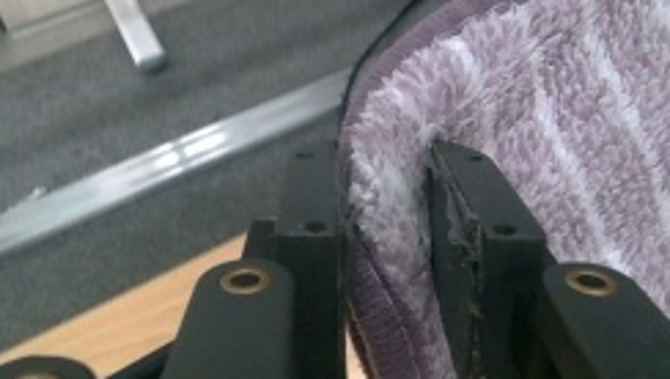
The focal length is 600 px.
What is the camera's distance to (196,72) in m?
1.319

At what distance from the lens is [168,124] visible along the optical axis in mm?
1233

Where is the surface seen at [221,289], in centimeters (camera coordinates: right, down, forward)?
(-1.4, 1.2, 7.3)

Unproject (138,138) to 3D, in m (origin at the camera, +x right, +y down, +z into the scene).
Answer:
(-0.397, -0.103, 1.211)

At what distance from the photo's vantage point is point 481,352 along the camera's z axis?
79 mm

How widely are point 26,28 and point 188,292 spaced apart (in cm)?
131.4

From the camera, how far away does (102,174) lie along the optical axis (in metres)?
1.159

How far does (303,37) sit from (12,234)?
2.425 ft

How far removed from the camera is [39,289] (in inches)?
40.21

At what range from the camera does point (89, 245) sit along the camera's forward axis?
1.071 meters

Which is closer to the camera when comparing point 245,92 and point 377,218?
point 377,218

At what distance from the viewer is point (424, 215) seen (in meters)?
0.099

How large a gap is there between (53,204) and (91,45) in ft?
1.431

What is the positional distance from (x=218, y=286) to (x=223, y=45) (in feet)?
4.468

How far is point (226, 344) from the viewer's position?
0.210ft

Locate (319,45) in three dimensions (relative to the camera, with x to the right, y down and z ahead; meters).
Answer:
(-0.034, -0.331, 1.371)

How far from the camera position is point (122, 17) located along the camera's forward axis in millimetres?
1365

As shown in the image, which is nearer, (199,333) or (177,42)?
(199,333)

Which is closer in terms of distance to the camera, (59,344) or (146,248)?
(59,344)

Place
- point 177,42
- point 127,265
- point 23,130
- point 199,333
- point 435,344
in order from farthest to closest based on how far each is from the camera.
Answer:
point 177,42 > point 23,130 > point 127,265 > point 435,344 > point 199,333

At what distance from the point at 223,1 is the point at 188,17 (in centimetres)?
10.0

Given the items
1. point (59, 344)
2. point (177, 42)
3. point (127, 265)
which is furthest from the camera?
point (177, 42)

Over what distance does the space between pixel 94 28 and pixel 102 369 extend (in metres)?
1.266
